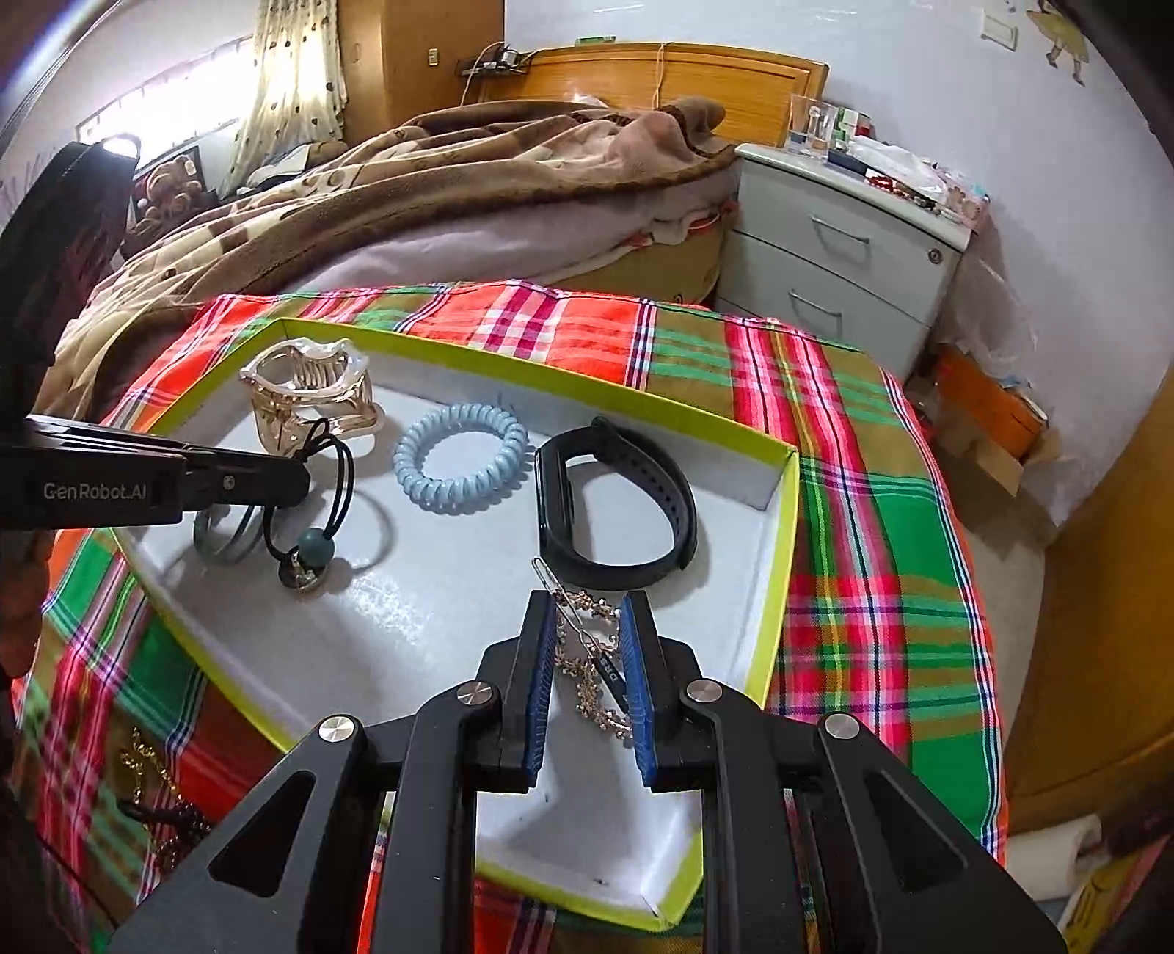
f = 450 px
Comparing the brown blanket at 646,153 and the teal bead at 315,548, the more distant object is the brown blanket.
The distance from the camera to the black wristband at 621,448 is 0.167 m.
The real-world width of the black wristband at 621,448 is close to 0.052 m.
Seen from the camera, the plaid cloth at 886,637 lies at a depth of 0.129 m.
